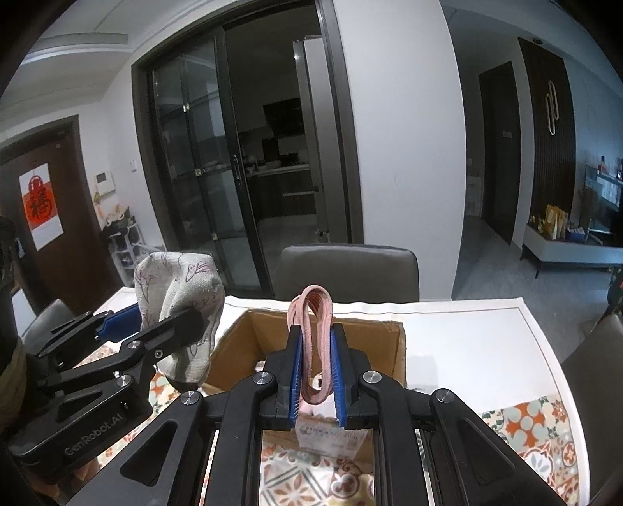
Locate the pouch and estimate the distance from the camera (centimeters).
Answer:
(175, 296), 12.6 centimeters

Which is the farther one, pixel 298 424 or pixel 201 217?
pixel 201 217

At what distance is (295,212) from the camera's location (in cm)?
334.0

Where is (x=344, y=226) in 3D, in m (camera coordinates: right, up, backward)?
(0.178, 0.256, -1.450)

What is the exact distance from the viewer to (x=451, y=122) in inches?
34.74

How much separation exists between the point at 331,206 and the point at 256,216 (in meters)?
2.29

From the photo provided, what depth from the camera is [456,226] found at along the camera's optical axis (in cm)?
115.7

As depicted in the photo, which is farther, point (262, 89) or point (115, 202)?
point (262, 89)

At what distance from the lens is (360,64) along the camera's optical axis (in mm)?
841

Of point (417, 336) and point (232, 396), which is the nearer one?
point (232, 396)

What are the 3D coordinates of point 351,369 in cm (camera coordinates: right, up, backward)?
(1.4, -3.8, -8.4)

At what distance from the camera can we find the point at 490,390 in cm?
28.7

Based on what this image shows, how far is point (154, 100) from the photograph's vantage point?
3.808ft

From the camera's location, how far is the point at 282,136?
316.0 centimetres

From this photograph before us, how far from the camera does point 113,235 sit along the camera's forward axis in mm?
1479

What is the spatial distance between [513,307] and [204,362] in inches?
24.74

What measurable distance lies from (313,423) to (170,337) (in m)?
0.16

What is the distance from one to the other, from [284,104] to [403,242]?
2.74 metres

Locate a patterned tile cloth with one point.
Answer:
(522, 424)

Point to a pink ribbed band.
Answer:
(317, 335)
